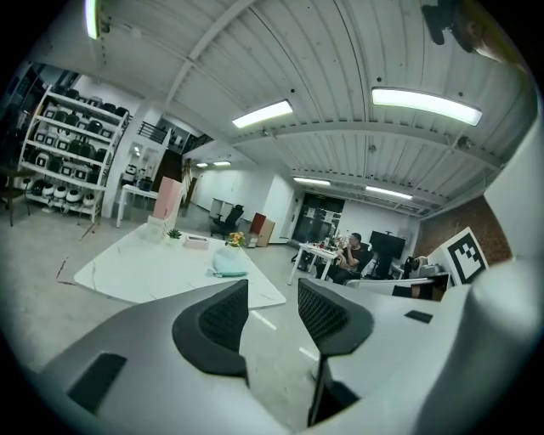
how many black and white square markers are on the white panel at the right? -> just one
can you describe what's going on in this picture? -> a gripper with two dark ribbed fingers is pointing into a big indoor workspace. a white table ahead has a pale blue cloth-like item and some pinkish things on it, with shelves full of gear off to the left. someone is sitting near another table towards the back right.
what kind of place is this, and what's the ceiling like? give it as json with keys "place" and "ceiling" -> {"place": "indoor workshop or lab", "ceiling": "white, ribbed, with bright light panels"}
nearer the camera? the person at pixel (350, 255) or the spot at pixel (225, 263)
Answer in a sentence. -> In this photo, of the person at pixel (350, 255) and the spot at pixel (225, 263), the one closer to the camera is the spot at pixel (225, 263).
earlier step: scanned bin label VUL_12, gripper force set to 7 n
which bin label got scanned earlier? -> the bin label scanned earlier was VUL_12.
